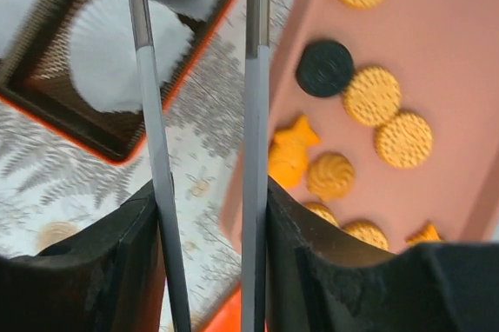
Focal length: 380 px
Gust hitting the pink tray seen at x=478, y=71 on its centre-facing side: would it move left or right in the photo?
Right

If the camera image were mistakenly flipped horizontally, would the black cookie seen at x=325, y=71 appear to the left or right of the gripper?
Left

